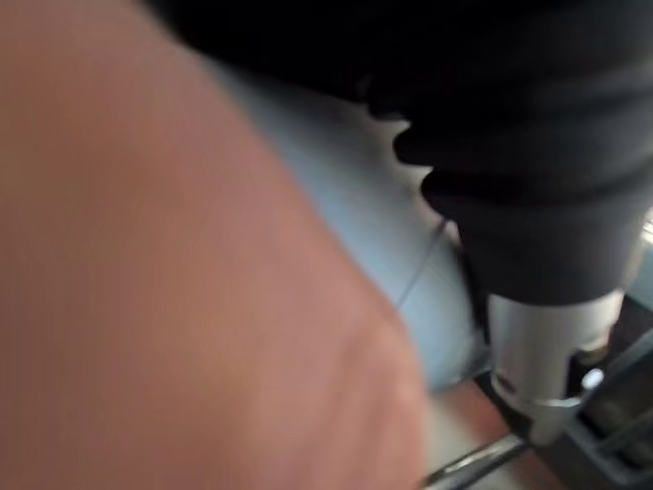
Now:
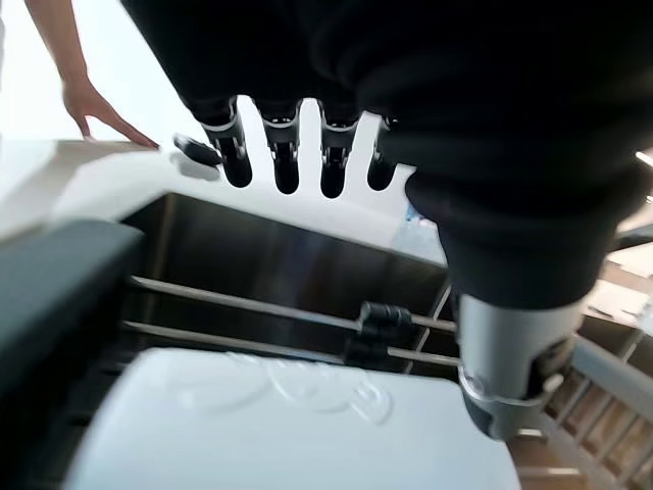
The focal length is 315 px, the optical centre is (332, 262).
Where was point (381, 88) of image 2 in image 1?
on the gripper
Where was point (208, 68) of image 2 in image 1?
moved
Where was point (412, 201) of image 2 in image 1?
on the gripper
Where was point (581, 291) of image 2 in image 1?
on the gripper
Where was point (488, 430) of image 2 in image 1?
on the gripper
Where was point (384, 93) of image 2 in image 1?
on the gripper
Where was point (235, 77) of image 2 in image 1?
moved
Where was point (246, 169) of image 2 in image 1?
out of view
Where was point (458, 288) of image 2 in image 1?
on the gripper
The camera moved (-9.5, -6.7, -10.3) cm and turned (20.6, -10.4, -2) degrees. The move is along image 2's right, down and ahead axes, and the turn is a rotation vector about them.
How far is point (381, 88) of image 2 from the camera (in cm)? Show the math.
In image 1: it moves with the camera, so can't triangulate
Depth ≈ 5.5 cm
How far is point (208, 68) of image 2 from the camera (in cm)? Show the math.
In image 1: it moved, so can't triangulate
Depth ≈ 7.5 cm
